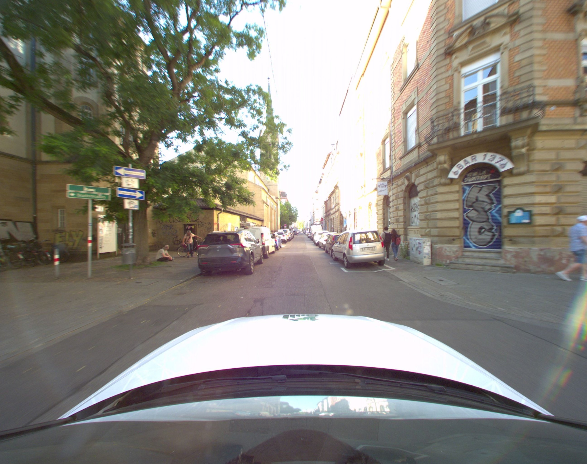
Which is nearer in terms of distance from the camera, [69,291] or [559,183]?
[69,291]

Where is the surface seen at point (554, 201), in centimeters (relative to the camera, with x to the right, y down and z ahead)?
(822, -94, 704)

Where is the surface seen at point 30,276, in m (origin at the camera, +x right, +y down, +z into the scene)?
(-9.28, 1.57, 7.62)

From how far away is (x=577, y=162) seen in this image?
7.05 m

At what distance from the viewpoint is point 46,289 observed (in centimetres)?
606

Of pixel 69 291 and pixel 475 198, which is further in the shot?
pixel 475 198

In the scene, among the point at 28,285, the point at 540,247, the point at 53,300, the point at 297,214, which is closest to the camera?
the point at 53,300

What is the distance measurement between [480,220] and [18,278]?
53.5 feet

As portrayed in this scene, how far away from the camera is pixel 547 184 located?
278 inches

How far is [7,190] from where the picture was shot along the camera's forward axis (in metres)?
10.3

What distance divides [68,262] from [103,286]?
24.4ft

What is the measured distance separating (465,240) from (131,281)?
11900 mm

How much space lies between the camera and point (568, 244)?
6146 mm

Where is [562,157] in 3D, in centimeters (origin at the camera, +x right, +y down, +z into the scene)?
(842, -230, 698)

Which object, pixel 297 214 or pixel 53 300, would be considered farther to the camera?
pixel 297 214

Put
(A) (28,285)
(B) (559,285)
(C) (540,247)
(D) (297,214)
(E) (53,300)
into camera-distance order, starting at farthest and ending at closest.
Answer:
(D) (297,214) > (C) (540,247) > (A) (28,285) > (B) (559,285) > (E) (53,300)

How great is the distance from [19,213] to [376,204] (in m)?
20.4

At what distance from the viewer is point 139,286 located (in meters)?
6.37

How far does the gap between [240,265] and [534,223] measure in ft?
31.6

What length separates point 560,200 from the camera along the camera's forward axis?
276 inches

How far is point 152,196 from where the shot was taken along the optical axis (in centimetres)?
846

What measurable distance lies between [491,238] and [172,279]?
11.4 meters

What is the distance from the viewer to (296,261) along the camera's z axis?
11563mm
